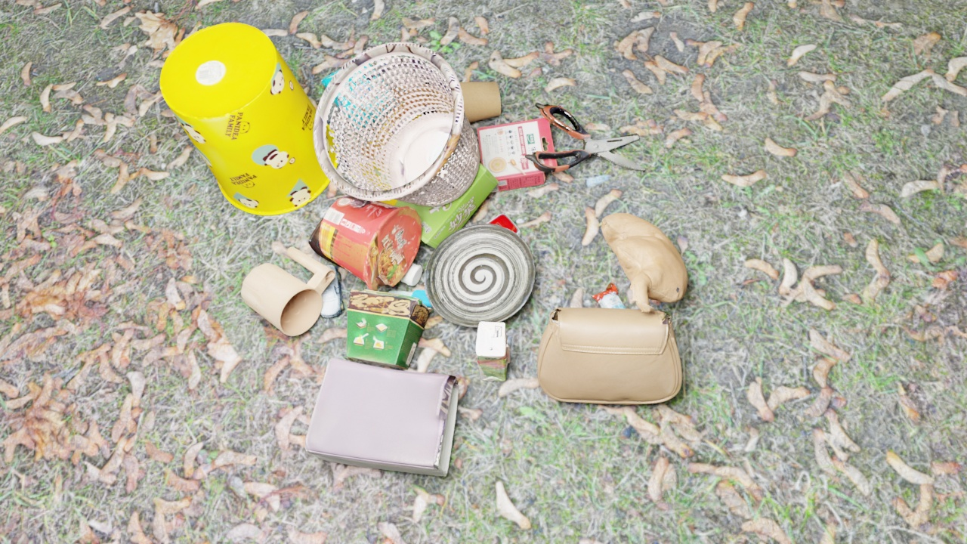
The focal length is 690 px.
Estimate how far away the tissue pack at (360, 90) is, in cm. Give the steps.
Edge pixels: (322, 99), (395, 99)
Real span: about 13.6 cm
Span in pixels = 395 - 322 = 73 px
Distance = focal length * real span / span in pixels = 690 * 13.6 / 73 = 128.5 cm
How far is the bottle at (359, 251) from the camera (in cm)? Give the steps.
Edge pixels: (310, 246), (420, 240)
Real span: about 18.2 cm
Span in pixels = sqrt((420 - 310)^2 + (246 - 240)^2) = 110 px
Distance = focal length * real span / span in pixels = 690 * 18.2 / 110 = 114.2 cm
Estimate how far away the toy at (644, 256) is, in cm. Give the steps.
Edge pixels: (611, 214), (651, 311)
Real span: about 15.5 cm
Span in pixels = sqrt((651 - 611)^2 + (311 - 214)^2) = 105 px
Distance = focal length * real span / span in pixels = 690 * 15.5 / 105 = 101.9 cm
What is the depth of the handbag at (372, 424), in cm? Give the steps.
Edge pixels: (313, 407), (454, 428)
Real span: about 20.7 cm
Span in pixels = sqrt((454 - 313)^2 + (428 - 407)^2) = 143 px
Distance = focal length * real span / span in pixels = 690 * 20.7 / 143 = 99.9 cm
